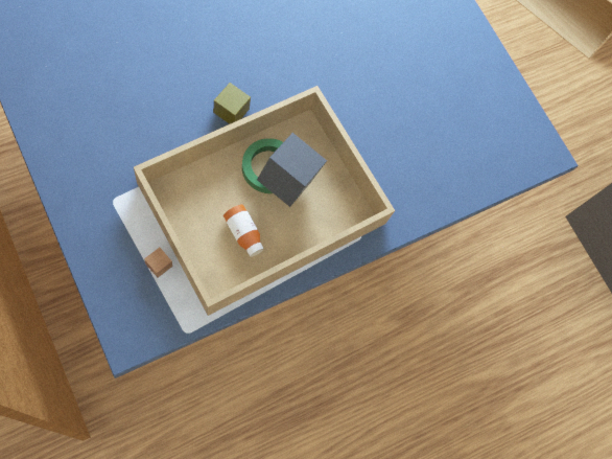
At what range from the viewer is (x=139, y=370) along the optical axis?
6.308ft

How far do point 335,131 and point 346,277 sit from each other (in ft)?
2.394

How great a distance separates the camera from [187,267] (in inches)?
50.82

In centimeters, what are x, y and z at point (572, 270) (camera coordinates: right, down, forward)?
(81.1, 12.4, 219.1)

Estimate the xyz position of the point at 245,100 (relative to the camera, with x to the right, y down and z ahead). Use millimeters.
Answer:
(-120, -256, 1439)

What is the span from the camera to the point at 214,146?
142.4 cm

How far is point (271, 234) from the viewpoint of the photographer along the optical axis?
55.44 inches

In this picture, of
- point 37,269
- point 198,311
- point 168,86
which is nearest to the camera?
point 198,311

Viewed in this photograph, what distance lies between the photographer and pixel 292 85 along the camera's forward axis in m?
1.526

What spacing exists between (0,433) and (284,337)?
0.770 meters

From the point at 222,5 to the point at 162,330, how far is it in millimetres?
719

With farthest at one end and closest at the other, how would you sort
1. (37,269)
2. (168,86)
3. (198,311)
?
(37,269)
(168,86)
(198,311)

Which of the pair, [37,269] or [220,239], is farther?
[37,269]

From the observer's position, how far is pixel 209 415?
1.910 metres

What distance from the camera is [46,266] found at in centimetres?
197.9

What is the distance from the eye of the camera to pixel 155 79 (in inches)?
58.52

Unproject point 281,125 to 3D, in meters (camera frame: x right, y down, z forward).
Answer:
(-0.051, -0.213, 1.488)

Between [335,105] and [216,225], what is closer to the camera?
[216,225]

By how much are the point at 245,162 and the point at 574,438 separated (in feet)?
4.202

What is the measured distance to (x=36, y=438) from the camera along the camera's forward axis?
72.20 inches

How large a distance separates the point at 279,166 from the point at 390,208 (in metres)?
0.231

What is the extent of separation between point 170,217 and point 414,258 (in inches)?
37.34

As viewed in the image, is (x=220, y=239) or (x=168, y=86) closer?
(x=220, y=239)
